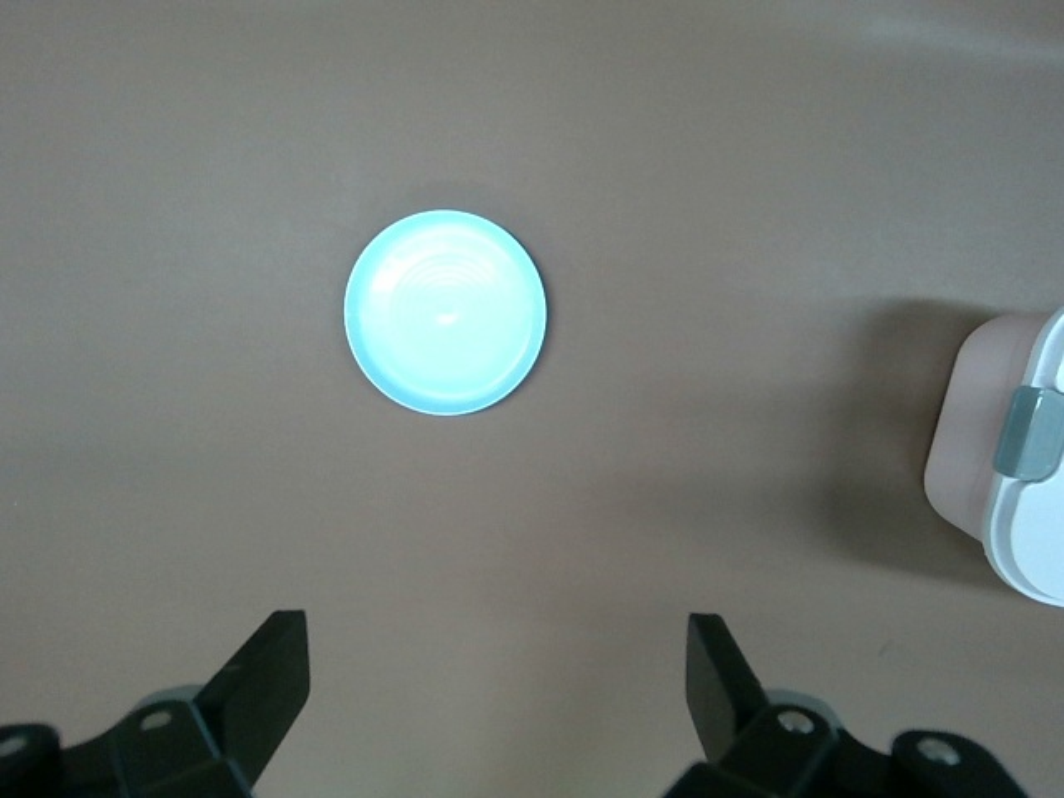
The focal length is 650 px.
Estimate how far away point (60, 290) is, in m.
0.62
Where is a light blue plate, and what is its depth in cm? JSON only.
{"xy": [444, 303], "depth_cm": 59.4}
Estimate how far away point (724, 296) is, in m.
0.59
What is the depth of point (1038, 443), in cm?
44.2
